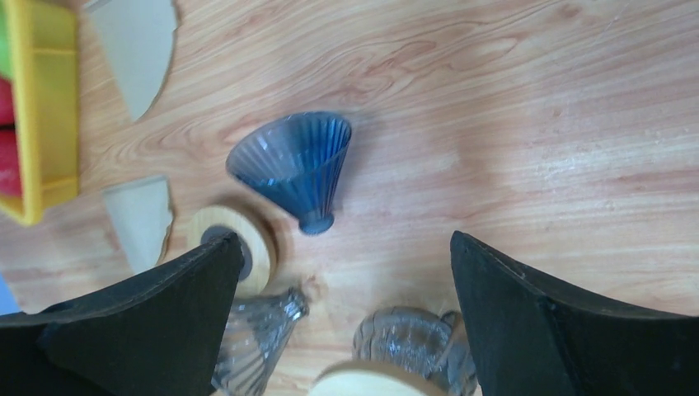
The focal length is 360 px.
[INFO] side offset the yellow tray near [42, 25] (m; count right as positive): -0.28
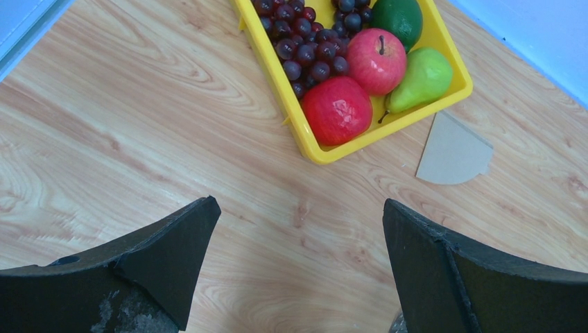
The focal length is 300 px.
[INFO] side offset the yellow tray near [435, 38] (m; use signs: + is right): +0.18
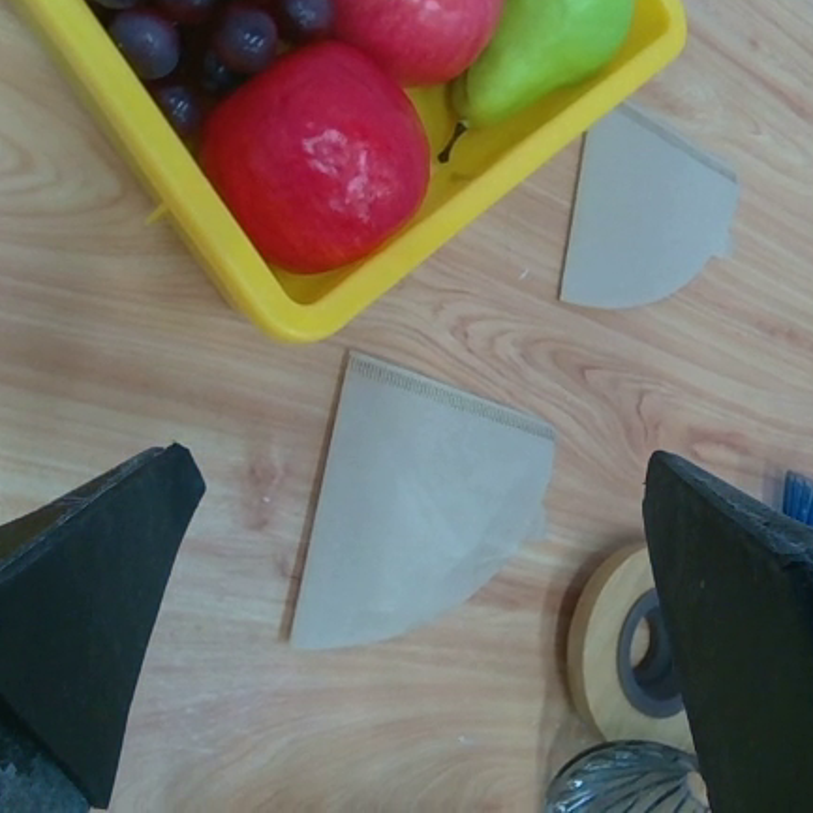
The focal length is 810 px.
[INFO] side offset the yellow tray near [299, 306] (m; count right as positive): -0.04
